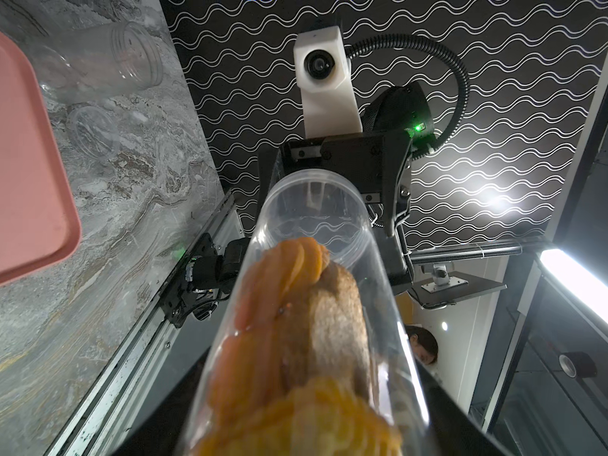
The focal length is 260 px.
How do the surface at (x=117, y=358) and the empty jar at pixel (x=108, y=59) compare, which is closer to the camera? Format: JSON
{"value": "empty jar at pixel (x=108, y=59)"}
